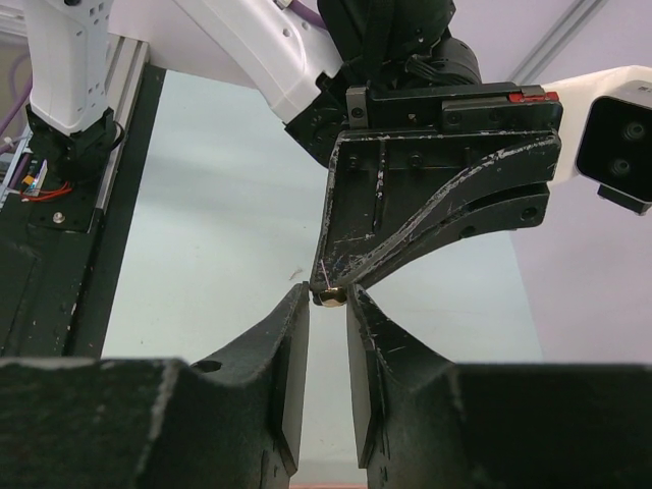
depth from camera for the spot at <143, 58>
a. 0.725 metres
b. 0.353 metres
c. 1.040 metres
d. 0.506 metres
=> a
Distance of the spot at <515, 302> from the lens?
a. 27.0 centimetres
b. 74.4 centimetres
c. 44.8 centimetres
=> b
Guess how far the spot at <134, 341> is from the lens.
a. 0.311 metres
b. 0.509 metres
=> b
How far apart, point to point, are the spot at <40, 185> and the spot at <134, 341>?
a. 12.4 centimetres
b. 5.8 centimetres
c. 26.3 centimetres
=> c
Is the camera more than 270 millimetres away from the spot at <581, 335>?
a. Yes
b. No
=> a
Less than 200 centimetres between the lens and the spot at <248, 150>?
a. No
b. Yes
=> b
